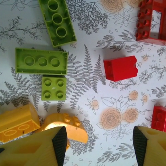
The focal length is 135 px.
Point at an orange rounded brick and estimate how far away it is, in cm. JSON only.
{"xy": [68, 126], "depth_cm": 18.0}
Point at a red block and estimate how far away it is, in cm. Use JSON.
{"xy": [120, 67], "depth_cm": 19.2}
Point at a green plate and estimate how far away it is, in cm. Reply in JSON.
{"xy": [41, 61], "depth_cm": 17.7}
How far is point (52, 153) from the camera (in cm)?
6.8
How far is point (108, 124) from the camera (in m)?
0.236
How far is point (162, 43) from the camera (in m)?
0.225
